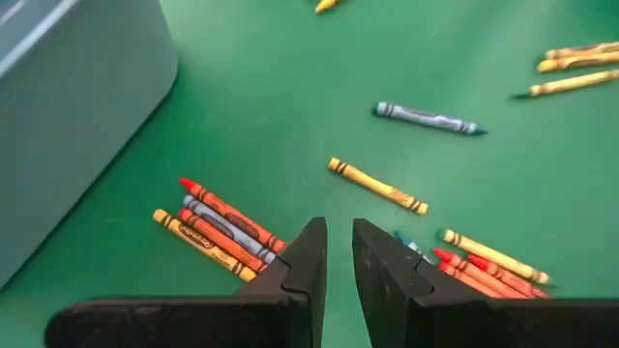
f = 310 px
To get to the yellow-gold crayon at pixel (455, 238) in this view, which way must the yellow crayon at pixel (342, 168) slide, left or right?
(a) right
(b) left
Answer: (a) right
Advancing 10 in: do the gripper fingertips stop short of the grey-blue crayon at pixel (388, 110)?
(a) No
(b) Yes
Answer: (a) No
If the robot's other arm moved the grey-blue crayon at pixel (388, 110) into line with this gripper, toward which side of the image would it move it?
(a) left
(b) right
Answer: (a) left
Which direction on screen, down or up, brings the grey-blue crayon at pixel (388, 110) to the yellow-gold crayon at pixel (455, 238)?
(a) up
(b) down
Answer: (b) down
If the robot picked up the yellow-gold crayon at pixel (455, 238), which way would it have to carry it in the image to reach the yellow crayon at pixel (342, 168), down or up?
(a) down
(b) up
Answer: (b) up
